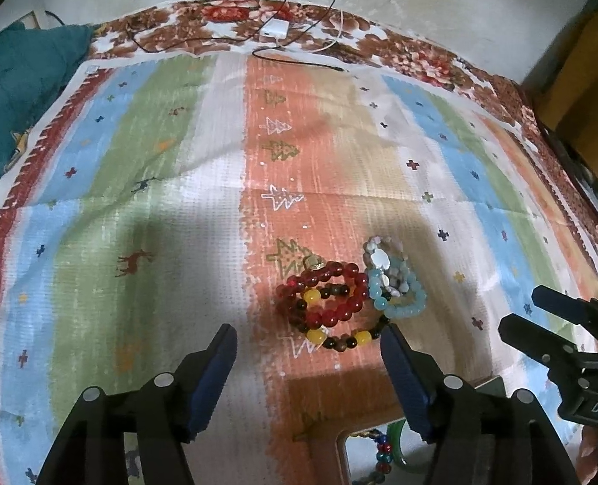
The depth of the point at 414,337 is 216 millimeters.
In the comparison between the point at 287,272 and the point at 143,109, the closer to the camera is the point at 287,272.
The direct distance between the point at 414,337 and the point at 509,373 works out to 143 millimeters.
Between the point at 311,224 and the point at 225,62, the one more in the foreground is the point at 311,224.
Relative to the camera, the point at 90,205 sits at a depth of 216 millimeters.
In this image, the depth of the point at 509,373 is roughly 204 millimeters.
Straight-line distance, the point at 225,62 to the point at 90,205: 373 millimeters.
